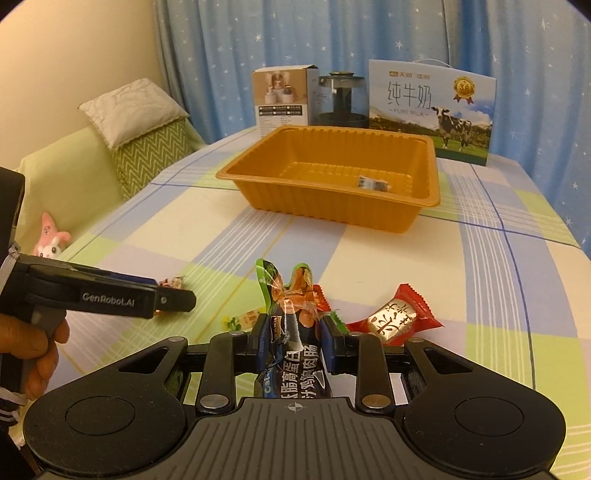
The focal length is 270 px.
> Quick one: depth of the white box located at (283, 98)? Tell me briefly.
0.568m from the camera.
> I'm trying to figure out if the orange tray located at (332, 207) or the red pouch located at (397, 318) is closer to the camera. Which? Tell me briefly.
The red pouch, it seems.
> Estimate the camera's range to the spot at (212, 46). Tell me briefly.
1.004m.
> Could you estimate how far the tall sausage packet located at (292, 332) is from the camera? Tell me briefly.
Approximately 0.128m.
